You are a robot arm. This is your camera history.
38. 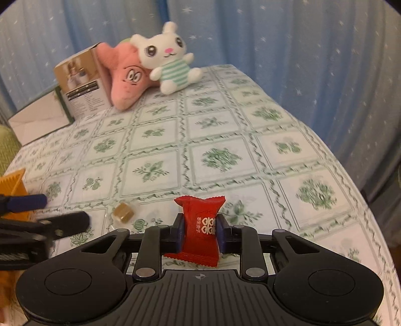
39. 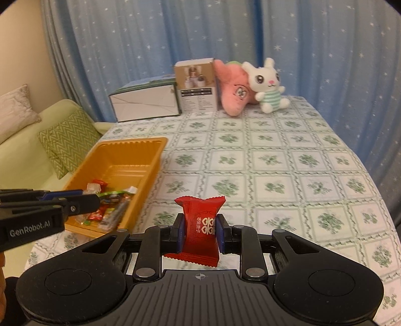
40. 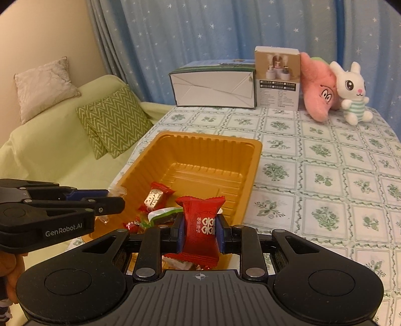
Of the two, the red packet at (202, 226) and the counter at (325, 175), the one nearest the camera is the red packet.
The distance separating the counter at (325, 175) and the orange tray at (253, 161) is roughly 17.0 centimeters.
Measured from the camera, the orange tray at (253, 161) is 29.0 centimeters away.
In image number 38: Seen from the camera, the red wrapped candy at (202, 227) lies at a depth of 13.4 centimeters.
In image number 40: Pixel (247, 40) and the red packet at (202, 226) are 90.4 centimeters apart.
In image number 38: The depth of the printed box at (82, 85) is 39.4 centimeters.
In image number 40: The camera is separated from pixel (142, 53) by 104.3 centimeters.
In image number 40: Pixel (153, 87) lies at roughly 122.0 centimeters from the camera.
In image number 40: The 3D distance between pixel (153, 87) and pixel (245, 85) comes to 93.4 centimeters.
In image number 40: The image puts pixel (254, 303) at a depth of 4.2 centimeters.
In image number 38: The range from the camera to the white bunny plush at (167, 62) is 38.0 centimeters.
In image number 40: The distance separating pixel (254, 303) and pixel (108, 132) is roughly 120.1 centimeters.
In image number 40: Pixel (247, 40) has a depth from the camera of 70.2 centimeters.
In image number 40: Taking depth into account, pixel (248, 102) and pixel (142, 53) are 95.9 centimeters apart.
